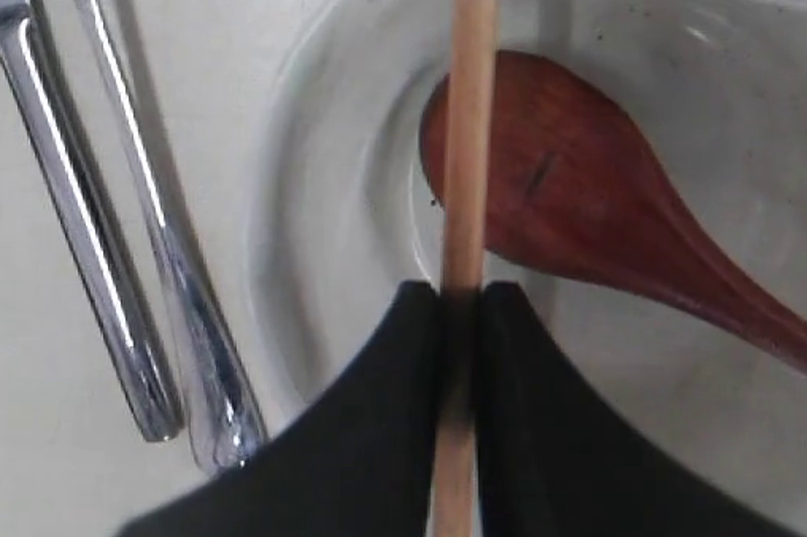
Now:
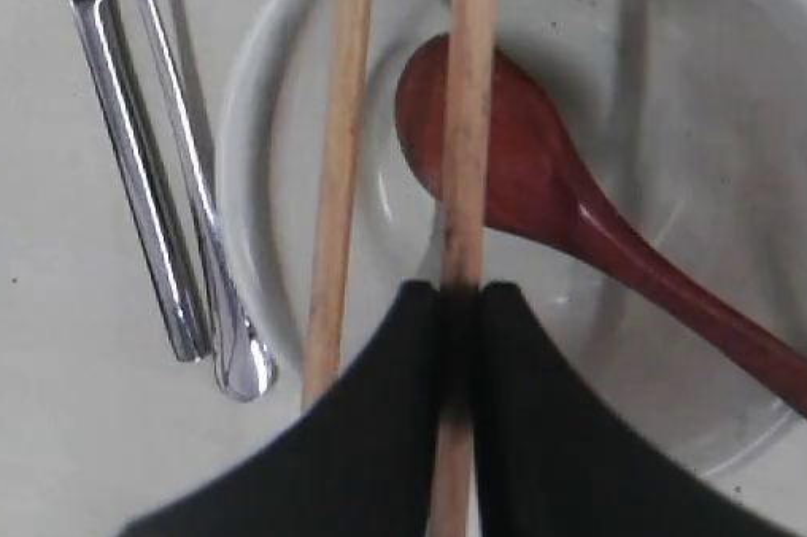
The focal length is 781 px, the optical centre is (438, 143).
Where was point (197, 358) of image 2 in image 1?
[168, 434]
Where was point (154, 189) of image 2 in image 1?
[109, 245]
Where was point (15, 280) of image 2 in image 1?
out of view
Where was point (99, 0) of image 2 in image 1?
[25, 23]
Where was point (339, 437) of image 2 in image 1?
on the gripper
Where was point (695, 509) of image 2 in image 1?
on the gripper
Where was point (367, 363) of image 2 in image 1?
on the gripper
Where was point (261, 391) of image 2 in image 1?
hidden
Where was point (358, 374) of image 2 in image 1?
on the gripper
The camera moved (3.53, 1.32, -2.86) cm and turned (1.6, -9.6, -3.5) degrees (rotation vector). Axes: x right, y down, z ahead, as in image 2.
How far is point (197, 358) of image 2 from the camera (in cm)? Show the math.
In image 1: (168, 434)
Lens distortion: small
Without the rotation = (168, 434) rotated by (-1.6, 9.6, 3.5) degrees = (289, 433)
Disparity in x = 289 - 197 = 92 px
Pixels from centre = 289 - 438 = -149 px
Depth = (focal length * move right - pixels from centre * move ahead) / disparity = (781 * 3.53 - (-149) * (-2.86)) / 92 = (2756.93 - 426.14) / 92 = 2330.79 / 92 = 25.3 cm
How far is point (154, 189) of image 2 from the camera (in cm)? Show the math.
In image 1: (109, 245)
Lens distortion: small
Without the rotation = (109, 245) rotated by (-1.6, 9.6, 3.5) degrees = (247, 246)
Disparity in x = 247 - 154 = 93 px
Pixels from centre = 247 - 438 = -191 px
Depth = (focal length * move right - pixels from centre * move ahead) / disparity = (781 * 3.53 - (-191) * (-2.86)) / 93 = (2756.93 - 546.26) / 93 = 2210.67 / 93 = 23.8 cm
